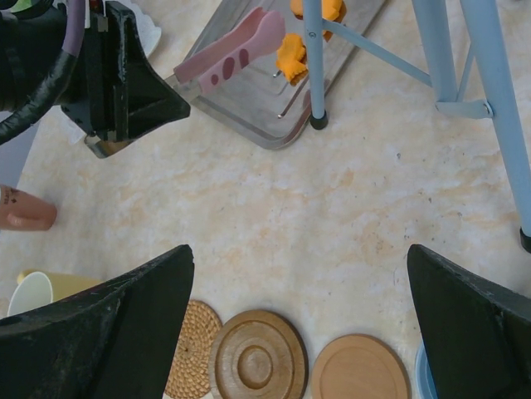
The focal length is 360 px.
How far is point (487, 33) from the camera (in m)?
0.160
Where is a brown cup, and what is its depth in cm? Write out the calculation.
Pixel: (7, 209)
Edges: (12, 230), (18, 190)
Size in pixels = √((18 − 12)² + (230 − 190)²) = 40 px
Physical size ≈ 6.1 cm
Distance = focal length × physical size ÷ size in pixels = 360 × 6.1 ÷ 40 = 54.9 cm
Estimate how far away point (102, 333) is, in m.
0.081
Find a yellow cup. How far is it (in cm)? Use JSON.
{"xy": [44, 287], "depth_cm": 40.2}
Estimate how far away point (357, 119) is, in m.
0.396
